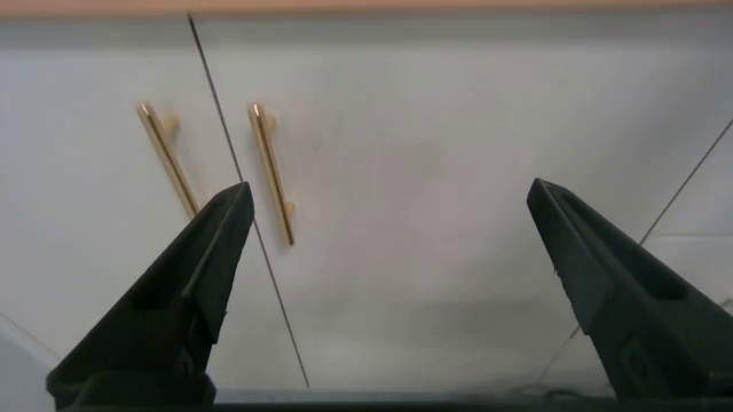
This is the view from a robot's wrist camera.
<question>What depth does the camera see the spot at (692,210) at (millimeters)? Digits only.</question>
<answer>342</answer>
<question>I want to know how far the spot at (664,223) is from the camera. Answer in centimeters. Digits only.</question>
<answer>35.5</answer>
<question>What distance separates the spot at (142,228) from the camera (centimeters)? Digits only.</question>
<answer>36.1</answer>
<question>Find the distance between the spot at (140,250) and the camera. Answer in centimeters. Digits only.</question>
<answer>38.7</answer>
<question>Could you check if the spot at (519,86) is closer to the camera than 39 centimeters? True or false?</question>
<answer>True</answer>
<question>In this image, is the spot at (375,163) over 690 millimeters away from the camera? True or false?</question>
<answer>False</answer>
